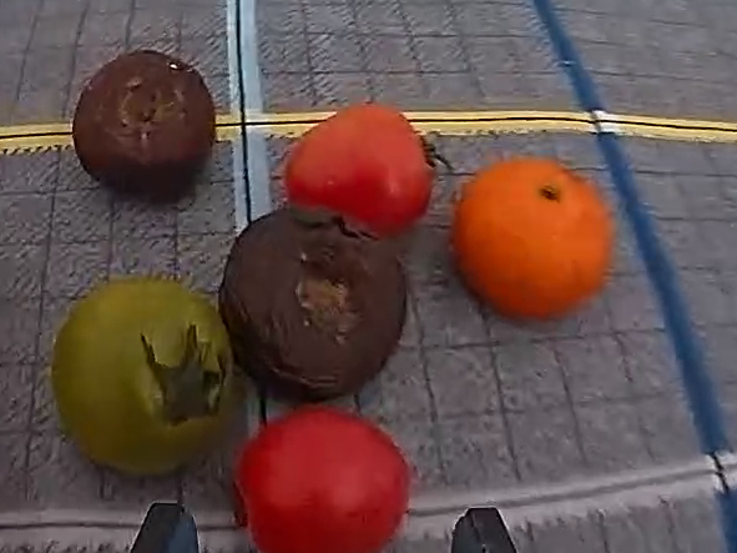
Which way would a fan aimed from the green fruit at (146, 385) at the red fruit at (319, 481) push the air, right or left as seen by the camera? right
To give the green fruit at (146, 385) more sideways clearance from the dark fruit at (313, 295), which way should the green fruit at (146, 385) be slid in the image, right or left? left
